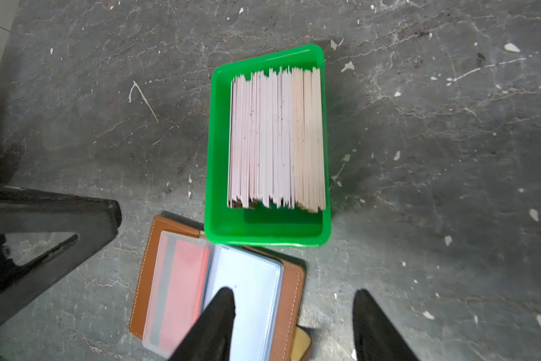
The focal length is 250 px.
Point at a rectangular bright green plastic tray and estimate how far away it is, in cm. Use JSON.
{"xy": [260, 226], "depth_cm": 20.0}
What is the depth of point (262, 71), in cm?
18.2
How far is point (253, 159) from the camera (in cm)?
17.0
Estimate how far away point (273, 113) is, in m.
0.171
